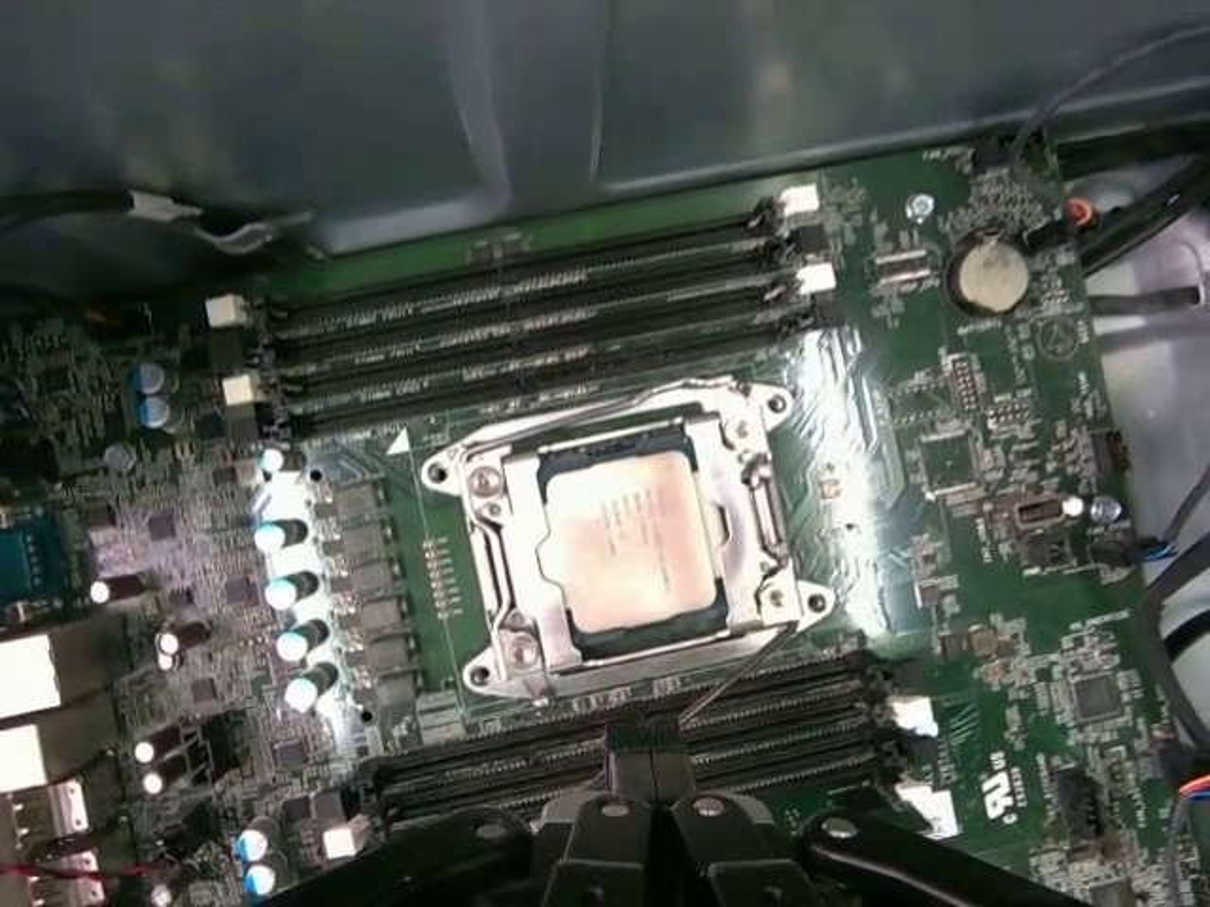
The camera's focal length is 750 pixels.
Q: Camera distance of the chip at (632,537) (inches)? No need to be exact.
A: 8 in
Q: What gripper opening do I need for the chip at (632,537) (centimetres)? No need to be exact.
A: 4 cm
